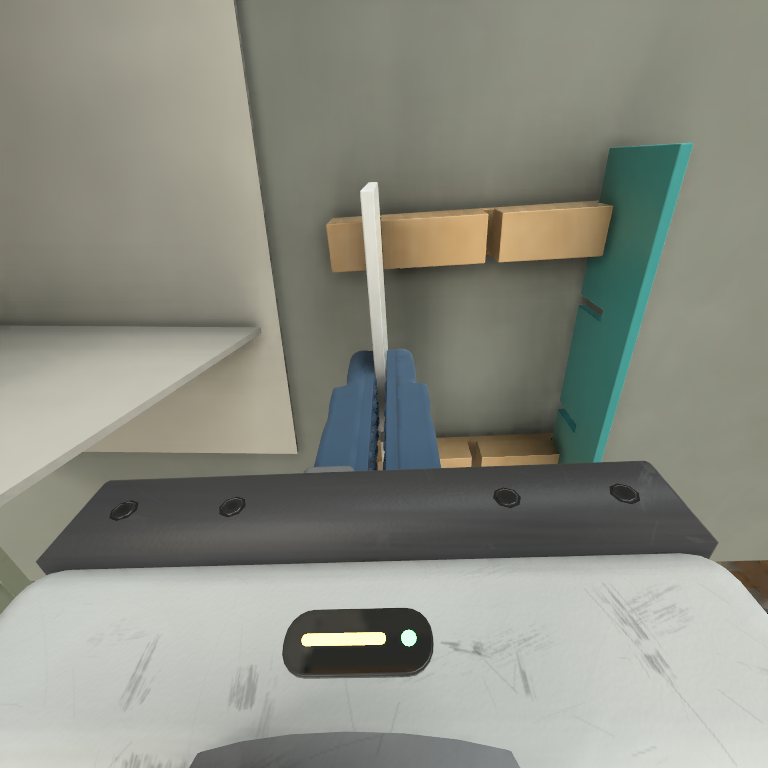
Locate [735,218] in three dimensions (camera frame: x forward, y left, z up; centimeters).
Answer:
(17.5, -16.0, 7.5)

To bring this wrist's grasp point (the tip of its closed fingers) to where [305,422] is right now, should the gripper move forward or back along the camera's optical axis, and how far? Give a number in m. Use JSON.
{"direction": "forward", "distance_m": 0.072}

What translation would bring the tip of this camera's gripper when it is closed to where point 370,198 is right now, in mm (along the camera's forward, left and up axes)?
(-53, 3, 48)

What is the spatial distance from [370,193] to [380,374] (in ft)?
0.195

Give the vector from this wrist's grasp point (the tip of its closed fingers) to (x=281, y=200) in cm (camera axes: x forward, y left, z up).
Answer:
(1.0, 4.6, 7.7)

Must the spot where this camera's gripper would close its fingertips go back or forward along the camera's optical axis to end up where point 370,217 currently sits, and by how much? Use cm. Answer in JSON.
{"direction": "back", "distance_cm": 5.0}

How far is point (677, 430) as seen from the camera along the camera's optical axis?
235 mm

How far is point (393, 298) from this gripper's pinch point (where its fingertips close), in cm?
5.0

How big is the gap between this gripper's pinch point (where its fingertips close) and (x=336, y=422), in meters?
0.054

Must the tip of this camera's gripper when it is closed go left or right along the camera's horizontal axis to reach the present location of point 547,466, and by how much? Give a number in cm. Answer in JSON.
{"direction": "right", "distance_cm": 3.3}

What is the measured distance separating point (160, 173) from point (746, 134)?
247mm

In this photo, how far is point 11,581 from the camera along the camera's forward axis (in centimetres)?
136.2

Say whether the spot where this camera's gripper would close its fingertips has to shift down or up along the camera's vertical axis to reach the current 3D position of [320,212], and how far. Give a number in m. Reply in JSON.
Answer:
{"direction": "up", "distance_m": 0.073}

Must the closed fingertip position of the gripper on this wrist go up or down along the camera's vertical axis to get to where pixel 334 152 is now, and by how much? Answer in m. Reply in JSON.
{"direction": "up", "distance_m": 0.093}

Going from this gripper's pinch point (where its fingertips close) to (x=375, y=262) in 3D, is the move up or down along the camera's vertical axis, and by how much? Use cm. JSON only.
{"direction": "up", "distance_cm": 3.2}

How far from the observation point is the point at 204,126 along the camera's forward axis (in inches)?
6.19

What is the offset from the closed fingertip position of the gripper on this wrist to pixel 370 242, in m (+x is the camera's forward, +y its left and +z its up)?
(-0.046, 0.004, 0.038)

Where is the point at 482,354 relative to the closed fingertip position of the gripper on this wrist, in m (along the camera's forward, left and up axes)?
(0.047, -0.055, 0.011)

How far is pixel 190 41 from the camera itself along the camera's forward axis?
14.4 cm

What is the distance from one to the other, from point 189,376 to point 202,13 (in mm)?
134
